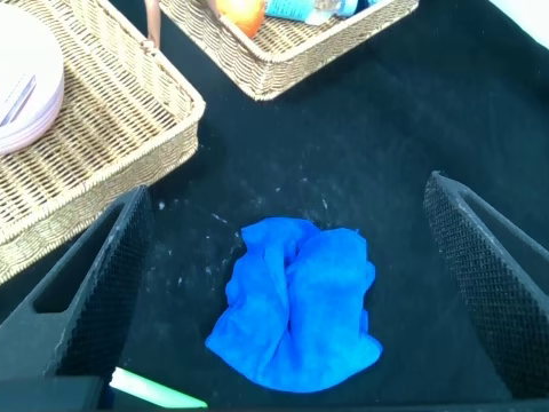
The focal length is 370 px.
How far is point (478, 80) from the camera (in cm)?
57.1
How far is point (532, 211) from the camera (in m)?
0.479
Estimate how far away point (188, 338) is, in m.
0.325
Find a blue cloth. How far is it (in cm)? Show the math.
Location: (289, 337)
Opposite edges: (279, 390), (331, 231)
Span in pixels = √((331 - 279)² + (390 - 231)²) = 167 px
Actual span ≈ 14.5 cm
Depth = focal length × actual span / span in pixels = 370 × 14.5 / 167 = 32.1 cm
